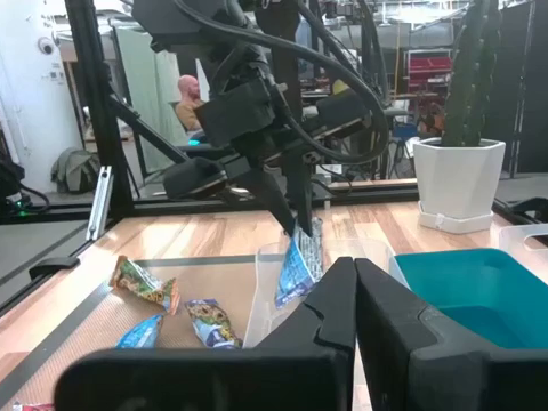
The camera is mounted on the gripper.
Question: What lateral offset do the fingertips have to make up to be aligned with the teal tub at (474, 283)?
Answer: 16 cm right or so.

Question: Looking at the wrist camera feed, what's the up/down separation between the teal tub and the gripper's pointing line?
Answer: The teal tub is 17 cm down.

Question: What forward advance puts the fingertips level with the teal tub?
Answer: Still 26 cm.

